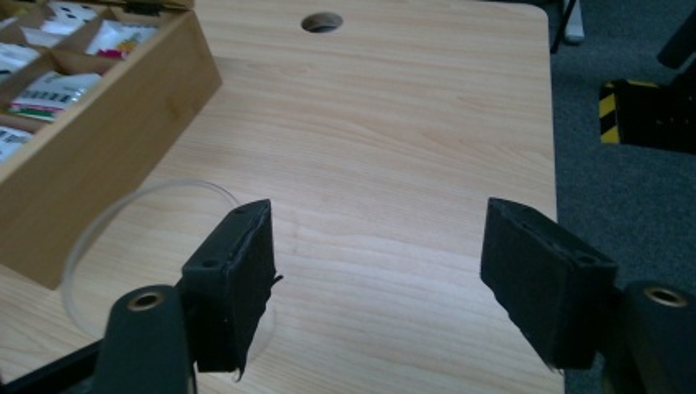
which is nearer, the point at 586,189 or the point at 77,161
the point at 77,161
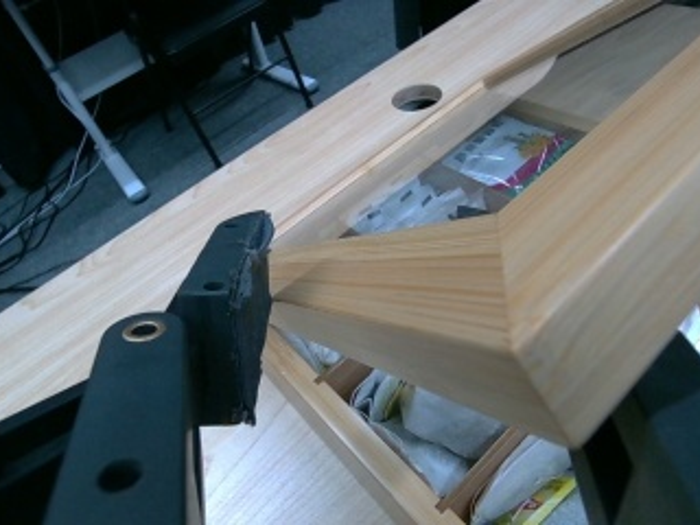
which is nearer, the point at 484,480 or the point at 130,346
the point at 130,346
